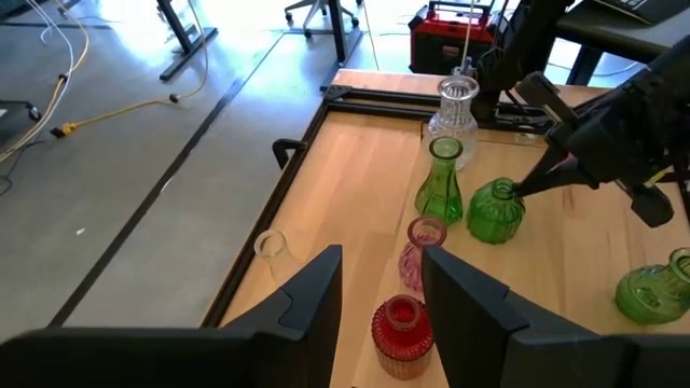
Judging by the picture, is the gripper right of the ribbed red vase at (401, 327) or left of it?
left
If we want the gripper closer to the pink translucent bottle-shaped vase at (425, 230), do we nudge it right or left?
right
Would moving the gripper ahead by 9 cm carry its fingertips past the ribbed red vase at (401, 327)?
No.
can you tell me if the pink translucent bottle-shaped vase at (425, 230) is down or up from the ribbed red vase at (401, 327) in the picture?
up
